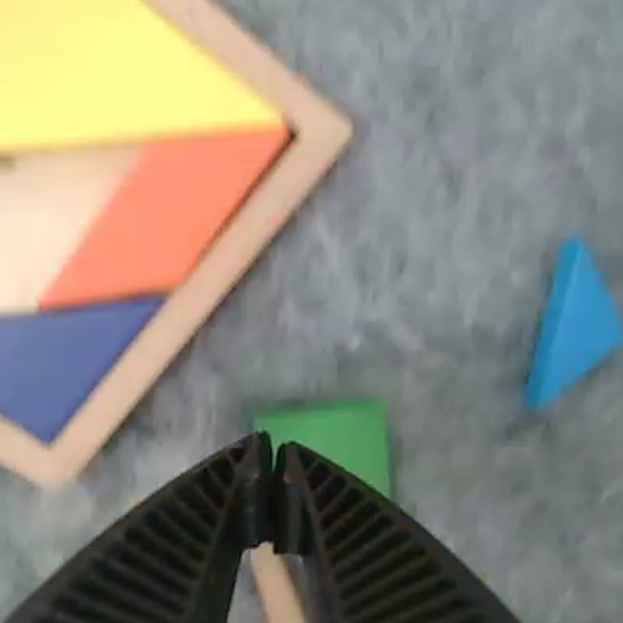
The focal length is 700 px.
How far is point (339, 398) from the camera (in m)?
0.195
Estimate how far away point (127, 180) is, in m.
0.168
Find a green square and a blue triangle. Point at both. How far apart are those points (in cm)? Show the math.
Green square: pixel (345, 431), depth: about 18.8 cm
Blue triangle: pixel (33, 366), depth: about 17.2 cm
Offset across the image: about 7.9 cm
Depth offset = 18.8 - 17.2 = 1.6 cm
Total distance = sqrt(offset across the image^2 + depth offset^2) = sqrt(7.9^2 + 1.6^2) = 8.1 cm
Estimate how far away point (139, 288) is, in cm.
17.3
